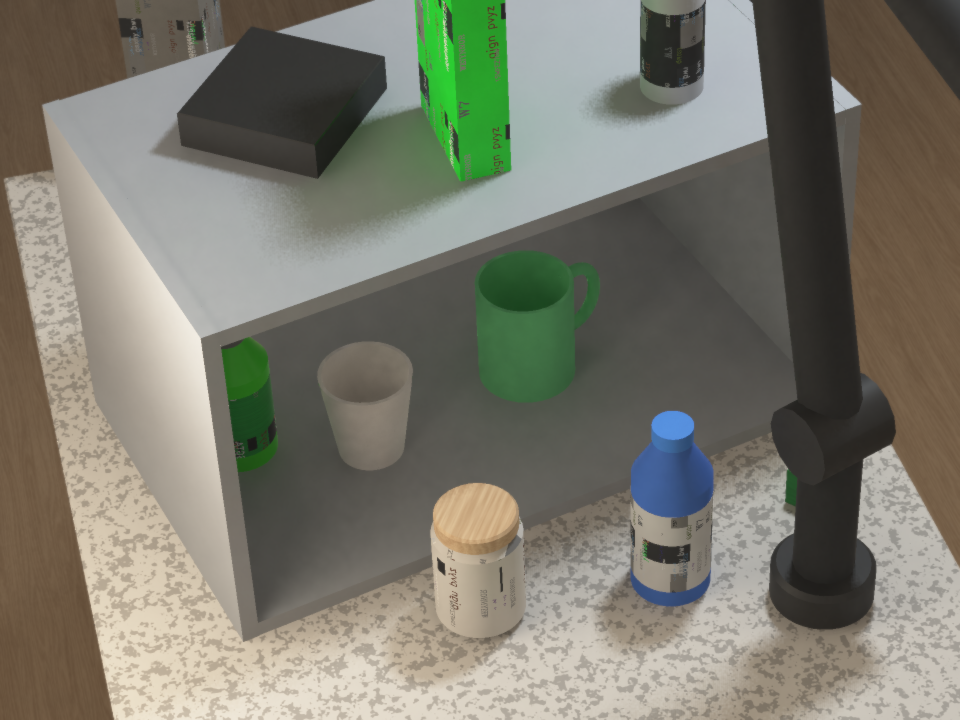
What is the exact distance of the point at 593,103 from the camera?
6.344 ft

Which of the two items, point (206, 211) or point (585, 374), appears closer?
point (206, 211)

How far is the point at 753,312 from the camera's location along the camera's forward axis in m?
2.172

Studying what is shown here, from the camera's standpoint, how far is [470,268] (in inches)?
88.19

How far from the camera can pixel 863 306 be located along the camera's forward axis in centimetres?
349.0

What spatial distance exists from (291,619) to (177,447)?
15.4cm

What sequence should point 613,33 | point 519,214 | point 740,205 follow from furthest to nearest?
point 740,205 → point 613,33 → point 519,214

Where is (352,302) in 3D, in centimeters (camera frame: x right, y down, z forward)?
(-10.6, -4.8, 221.3)

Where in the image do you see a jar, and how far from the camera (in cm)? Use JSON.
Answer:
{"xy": [478, 560], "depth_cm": 188.6}

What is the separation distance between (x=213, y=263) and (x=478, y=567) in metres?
0.289

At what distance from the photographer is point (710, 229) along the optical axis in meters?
2.193

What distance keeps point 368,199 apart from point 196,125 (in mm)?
139

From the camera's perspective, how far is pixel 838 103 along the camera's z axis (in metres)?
1.923

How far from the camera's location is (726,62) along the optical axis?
77.39 inches

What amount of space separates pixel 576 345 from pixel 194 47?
412 millimetres

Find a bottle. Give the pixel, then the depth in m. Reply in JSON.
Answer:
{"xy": [671, 515], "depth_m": 1.898}

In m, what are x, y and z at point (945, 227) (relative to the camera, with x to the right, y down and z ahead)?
(0.630, -0.179, 3.606)

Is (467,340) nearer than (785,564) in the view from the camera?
No

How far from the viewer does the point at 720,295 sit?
2202mm
